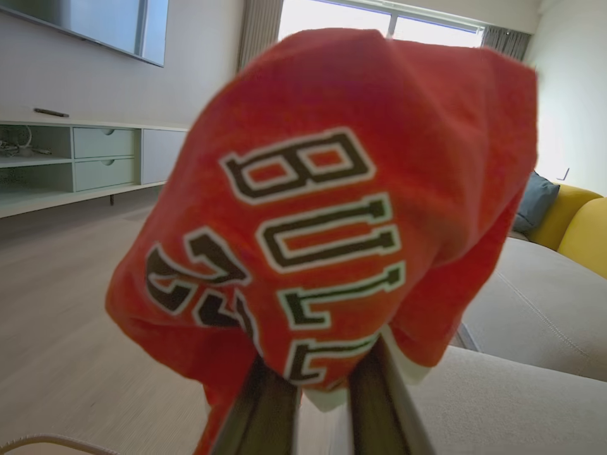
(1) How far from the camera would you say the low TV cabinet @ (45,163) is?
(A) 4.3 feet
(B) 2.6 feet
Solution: (A) 4.3 feet
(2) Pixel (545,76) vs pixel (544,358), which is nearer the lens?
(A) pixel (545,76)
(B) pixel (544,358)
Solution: (B) pixel (544,358)
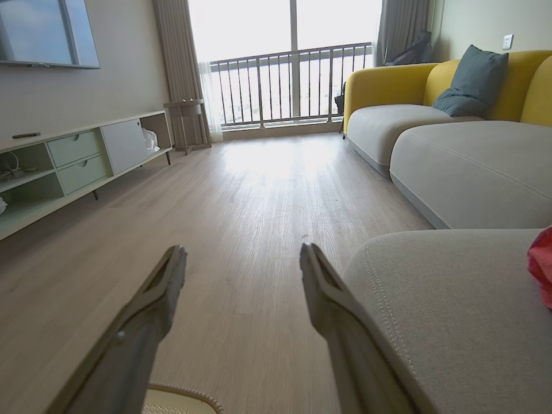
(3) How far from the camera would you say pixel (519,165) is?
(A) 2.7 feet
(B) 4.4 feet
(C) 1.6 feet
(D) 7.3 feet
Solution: (A) 2.7 feet
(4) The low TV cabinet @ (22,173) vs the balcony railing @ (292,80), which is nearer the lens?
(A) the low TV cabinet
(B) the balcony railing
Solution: (A) the low TV cabinet
